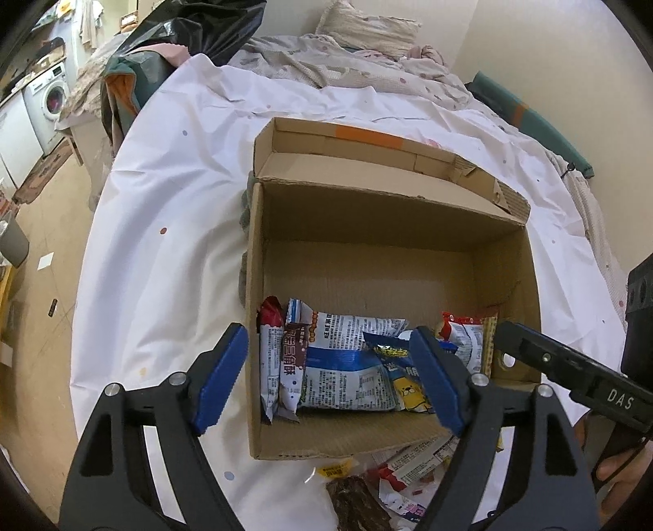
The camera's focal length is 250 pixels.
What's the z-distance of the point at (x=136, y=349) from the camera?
About 20 cm.

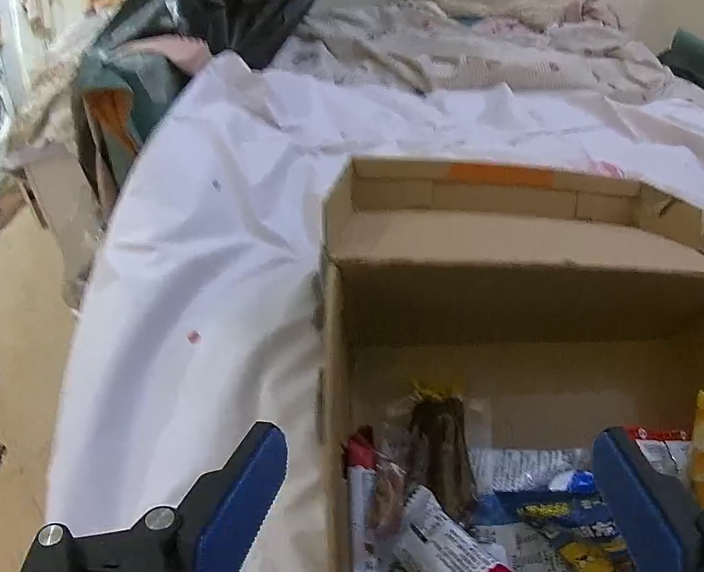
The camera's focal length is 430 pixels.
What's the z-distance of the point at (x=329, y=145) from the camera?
About 57 cm.

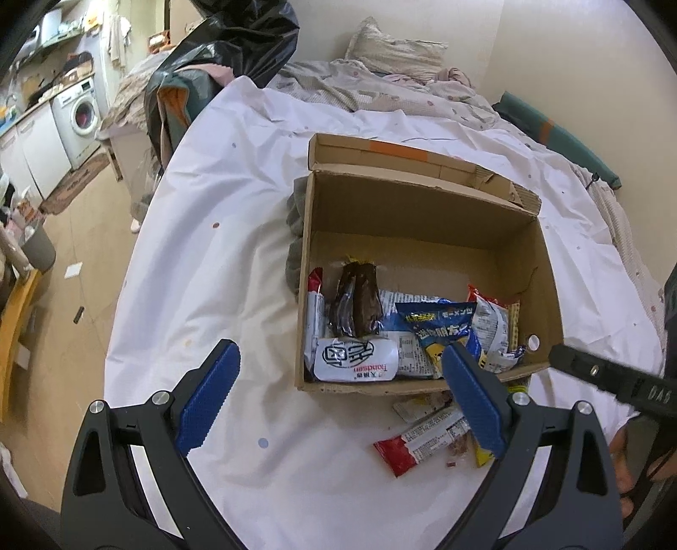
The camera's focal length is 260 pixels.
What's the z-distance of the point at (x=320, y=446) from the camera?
About 20 cm.

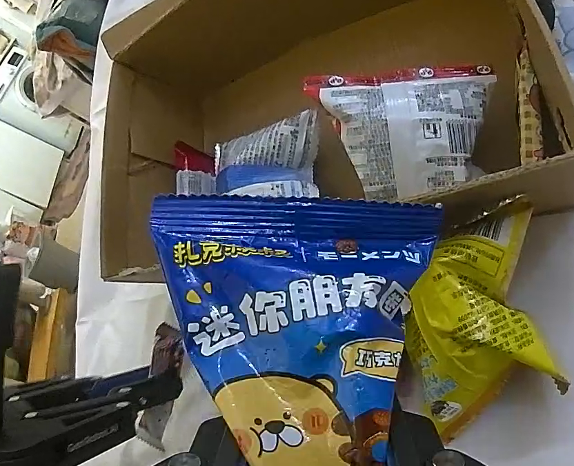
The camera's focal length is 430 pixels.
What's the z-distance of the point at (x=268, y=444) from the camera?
About 8 cm.

